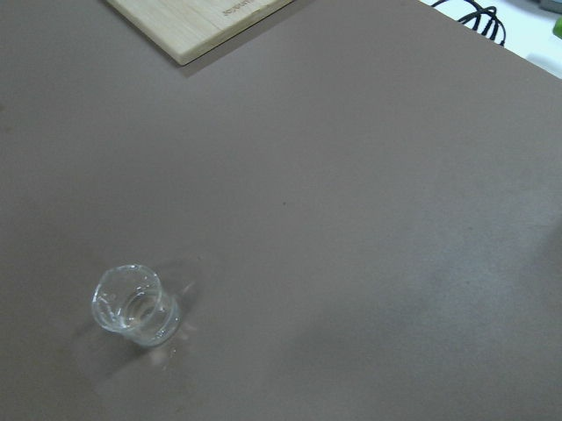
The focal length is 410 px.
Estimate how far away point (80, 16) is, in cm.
55.0
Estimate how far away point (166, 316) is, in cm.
32.3
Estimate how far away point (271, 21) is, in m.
0.530
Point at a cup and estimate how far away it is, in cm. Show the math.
Position in the image: (133, 307)
Edge pixels: (97, 285), (178, 322)
Size in pixels = √((178 - 97)² + (322 - 285)²) = 89 px
Actual size ≈ 7.2 cm
Depth = focal length × actual size / size in pixels = 410 × 7.2 / 89 = 33.2 cm
